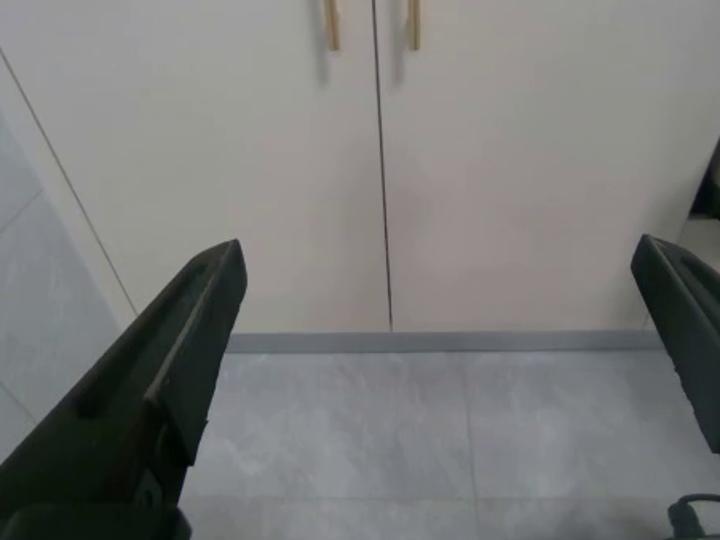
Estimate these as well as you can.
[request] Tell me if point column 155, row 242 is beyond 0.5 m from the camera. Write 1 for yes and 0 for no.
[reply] 1
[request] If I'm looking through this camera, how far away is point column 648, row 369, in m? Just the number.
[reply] 0.912
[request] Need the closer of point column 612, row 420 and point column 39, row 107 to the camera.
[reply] point column 39, row 107
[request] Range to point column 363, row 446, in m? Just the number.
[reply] 0.865
